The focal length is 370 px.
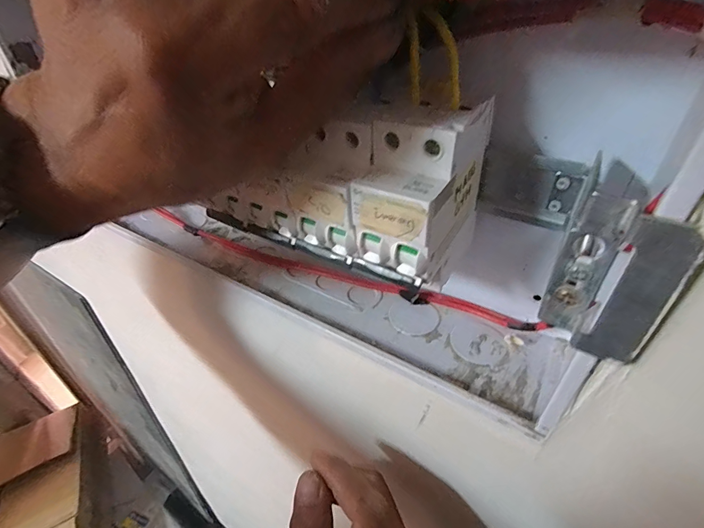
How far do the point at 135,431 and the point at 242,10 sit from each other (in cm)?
132.7

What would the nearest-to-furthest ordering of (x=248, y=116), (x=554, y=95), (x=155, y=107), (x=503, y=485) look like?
(x=155, y=107), (x=248, y=116), (x=554, y=95), (x=503, y=485)

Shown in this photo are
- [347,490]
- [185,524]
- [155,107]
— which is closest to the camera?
[155,107]

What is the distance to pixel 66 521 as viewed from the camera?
0.891 meters

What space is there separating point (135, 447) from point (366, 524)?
124.7 cm

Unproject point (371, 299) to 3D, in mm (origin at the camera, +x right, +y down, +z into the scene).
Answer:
(13, 25, 259)

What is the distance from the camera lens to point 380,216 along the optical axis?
15.4 cm

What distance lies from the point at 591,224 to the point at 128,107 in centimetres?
14.8

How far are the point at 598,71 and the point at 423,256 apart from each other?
105mm

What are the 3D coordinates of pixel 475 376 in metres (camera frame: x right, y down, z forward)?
(0.070, 0.064, 0.208)

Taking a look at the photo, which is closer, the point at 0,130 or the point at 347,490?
the point at 0,130

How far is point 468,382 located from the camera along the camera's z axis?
20.6 cm

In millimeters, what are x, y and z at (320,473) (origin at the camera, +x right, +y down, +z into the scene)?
(-19, 126, 220)

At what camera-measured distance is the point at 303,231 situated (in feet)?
0.625

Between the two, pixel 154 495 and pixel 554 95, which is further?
pixel 154 495

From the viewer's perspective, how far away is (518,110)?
17.6cm

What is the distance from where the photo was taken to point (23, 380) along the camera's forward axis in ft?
3.743

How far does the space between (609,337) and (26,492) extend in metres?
1.336

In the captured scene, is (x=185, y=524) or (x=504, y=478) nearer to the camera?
(x=504, y=478)

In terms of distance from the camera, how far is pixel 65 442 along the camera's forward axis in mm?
1026

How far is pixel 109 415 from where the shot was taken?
3.570ft

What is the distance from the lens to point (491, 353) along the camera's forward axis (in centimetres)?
22.0

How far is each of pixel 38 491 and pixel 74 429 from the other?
155mm
